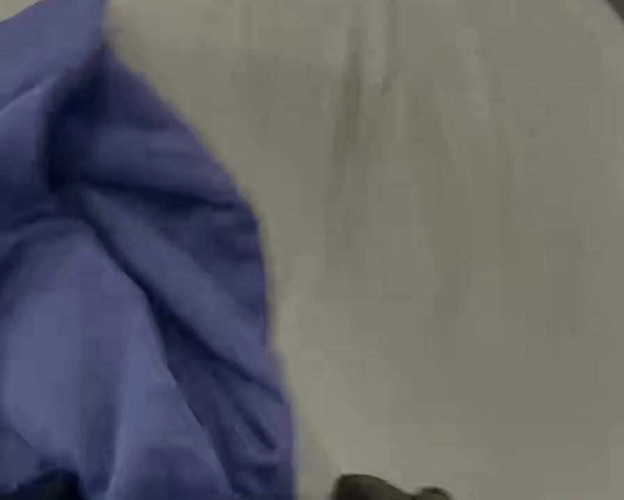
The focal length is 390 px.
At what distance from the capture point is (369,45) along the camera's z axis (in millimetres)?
187

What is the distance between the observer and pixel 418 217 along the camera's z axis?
174 millimetres

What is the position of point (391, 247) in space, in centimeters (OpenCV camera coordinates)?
(3.4, -0.1, 16.8)

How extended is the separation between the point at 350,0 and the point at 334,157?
0.10 m

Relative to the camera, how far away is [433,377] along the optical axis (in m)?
0.16

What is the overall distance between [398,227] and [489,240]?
1.96 inches

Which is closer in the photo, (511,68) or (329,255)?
(329,255)

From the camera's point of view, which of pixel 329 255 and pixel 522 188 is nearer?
pixel 329 255

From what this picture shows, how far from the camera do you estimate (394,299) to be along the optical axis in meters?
0.16

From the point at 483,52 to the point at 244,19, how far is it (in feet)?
0.45

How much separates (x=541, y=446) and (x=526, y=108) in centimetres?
18.0

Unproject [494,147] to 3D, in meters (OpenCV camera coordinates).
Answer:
(0.097, -0.055, 0.195)

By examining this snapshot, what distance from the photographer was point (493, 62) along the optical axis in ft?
0.69

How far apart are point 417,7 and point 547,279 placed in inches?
6.37

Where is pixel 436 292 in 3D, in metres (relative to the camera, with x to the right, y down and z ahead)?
(0.055, 0.017, 0.168)

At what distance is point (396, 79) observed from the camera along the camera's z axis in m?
0.19

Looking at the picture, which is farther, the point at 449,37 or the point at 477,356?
the point at 449,37

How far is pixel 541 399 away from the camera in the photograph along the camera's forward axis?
6.69 inches

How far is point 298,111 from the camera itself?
0.17 meters

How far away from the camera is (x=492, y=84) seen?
204mm

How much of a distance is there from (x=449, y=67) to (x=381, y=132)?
66 millimetres
